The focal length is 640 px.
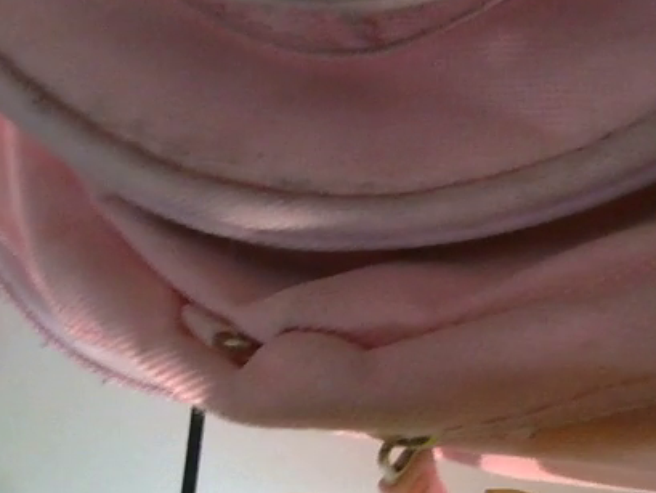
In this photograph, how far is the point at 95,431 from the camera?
0.523 feet

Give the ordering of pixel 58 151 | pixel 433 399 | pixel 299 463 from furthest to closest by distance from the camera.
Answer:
pixel 299 463 → pixel 58 151 → pixel 433 399

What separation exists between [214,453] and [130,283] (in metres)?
0.073

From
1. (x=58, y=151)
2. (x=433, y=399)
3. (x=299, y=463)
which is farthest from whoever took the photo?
(x=299, y=463)

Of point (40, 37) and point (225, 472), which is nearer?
point (40, 37)

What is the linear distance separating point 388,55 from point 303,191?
2.1 cm

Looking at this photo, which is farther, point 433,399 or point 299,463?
point 299,463

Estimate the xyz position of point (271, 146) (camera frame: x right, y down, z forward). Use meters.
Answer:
(-0.007, -0.012, 0.081)

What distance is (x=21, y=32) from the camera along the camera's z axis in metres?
0.095

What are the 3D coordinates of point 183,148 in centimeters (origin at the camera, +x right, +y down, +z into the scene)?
(-1.8, -1.2, 8.5)

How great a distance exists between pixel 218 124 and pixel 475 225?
36mm

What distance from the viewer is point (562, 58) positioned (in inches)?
2.85

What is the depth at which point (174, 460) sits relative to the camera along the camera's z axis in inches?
5.93

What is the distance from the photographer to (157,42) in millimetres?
89

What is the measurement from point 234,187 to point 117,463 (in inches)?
4.11

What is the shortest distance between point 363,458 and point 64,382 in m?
0.081

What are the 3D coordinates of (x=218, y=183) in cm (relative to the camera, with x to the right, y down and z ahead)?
(-1.3, -0.8, 8.1)

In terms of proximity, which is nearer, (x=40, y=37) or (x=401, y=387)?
(x=401, y=387)

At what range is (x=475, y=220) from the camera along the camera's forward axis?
72 mm

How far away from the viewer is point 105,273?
91 millimetres

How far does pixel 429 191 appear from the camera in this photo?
0.074 m

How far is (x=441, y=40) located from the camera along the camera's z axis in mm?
79

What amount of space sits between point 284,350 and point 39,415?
12.3cm
